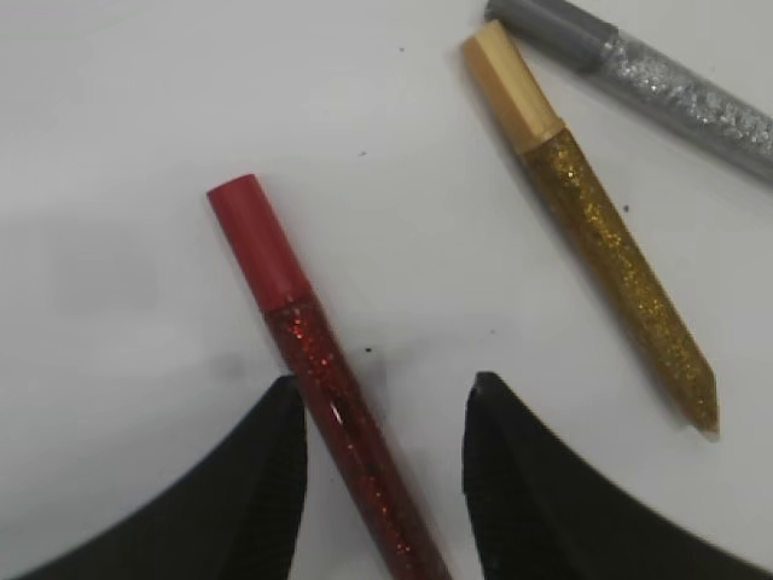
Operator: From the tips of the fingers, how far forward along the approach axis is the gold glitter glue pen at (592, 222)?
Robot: 4.5 centimeters
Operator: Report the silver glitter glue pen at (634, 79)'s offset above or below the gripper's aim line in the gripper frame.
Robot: up by 5.3 centimeters
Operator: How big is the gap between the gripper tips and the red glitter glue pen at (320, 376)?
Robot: 2.6 centimeters
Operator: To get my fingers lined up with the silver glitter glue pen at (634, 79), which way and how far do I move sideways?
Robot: right by 6.7 centimeters
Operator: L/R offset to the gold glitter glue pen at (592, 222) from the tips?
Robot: right by 5.6 centimeters
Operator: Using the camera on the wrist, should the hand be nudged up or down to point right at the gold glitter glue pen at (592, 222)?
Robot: up
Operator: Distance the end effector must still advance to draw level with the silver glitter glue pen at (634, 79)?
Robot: 6.0 centimeters
